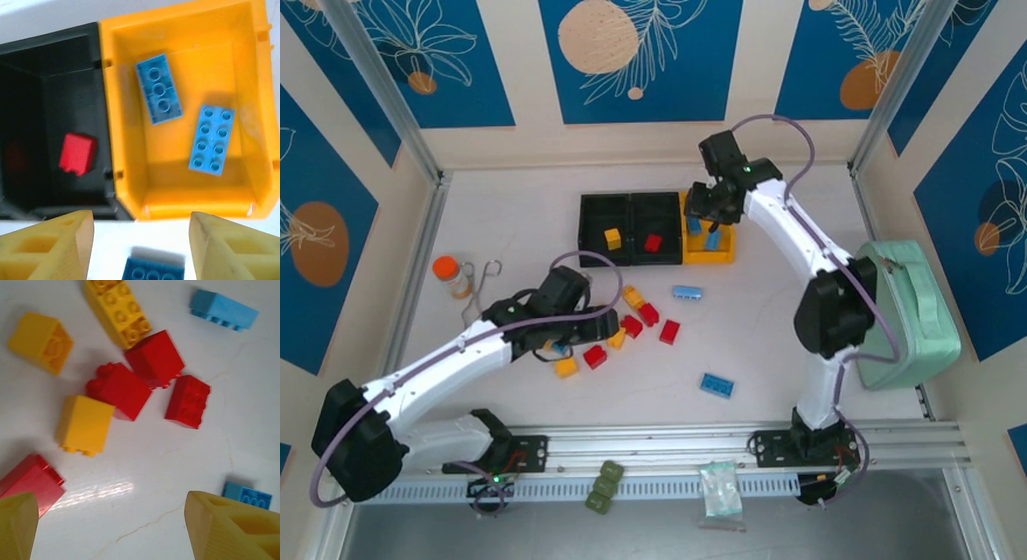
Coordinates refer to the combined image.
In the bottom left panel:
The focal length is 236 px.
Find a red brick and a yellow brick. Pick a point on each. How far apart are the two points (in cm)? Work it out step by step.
Red brick: pixel (118, 390), depth ≈ 18.4 cm
Yellow brick: pixel (84, 424), depth ≈ 17.3 cm
Difference in the image plane ≈ 3.7 cm
Depth difference = 18.4 - 17.3 = 1.1 cm
Straight-line distance = sqrt(difference in the image plane^2 + depth difference^2) = sqrt(3.7^2 + 1.1^2) = 3.9 cm
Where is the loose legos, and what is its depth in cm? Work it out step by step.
Pixel: (187, 400)
Opposite edges: (181, 424), (195, 377)
Apparent span = sqrt((195 - 181)^2 + (424 - 377)^2) = 49 px
Actual span ≈ 4.8 cm
Depth = focal length * actual span / apparent span = 236 * 4.8 / 49 = 23.1 cm
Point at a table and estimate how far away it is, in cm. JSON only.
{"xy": [166, 471], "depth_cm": 24.9}
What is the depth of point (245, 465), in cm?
30.4
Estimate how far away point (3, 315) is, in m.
0.174
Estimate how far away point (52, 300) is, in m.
0.188
